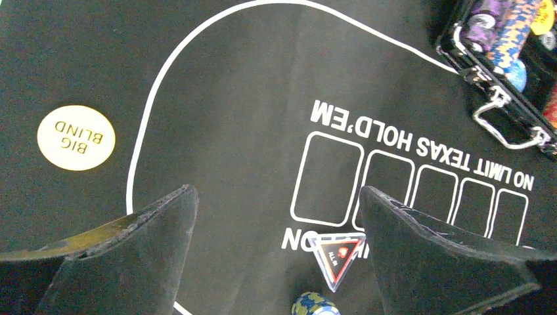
Where does the yellow button at (76,136) sit, left or right, with respect to the gripper?
left
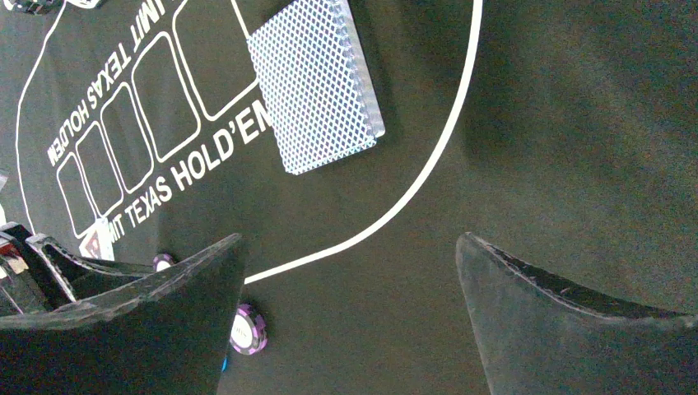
Where does the chip at (248,333) sit, left or right, with respect to the gripper?
left
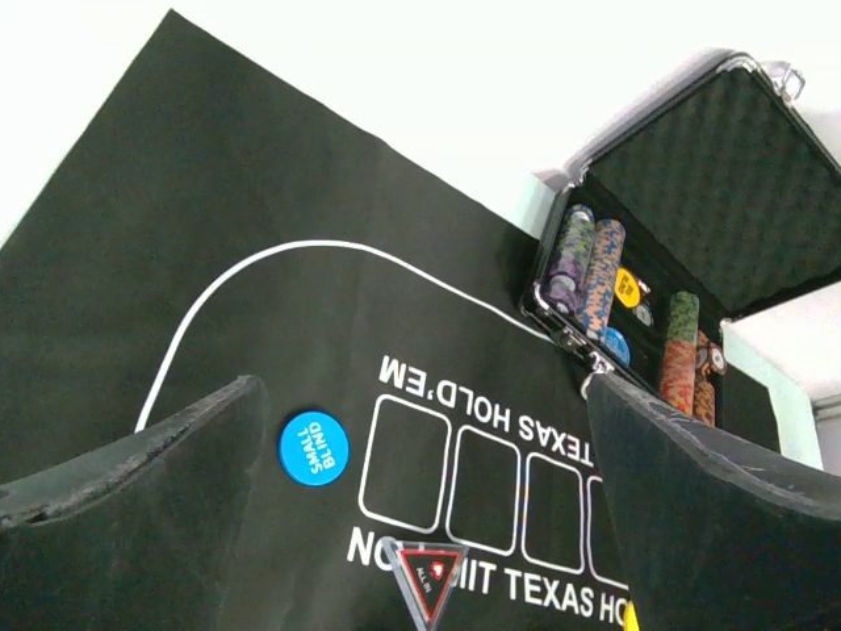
Where does the blue chip at (313,439) sit, left or right, with respect to the gripper?
left
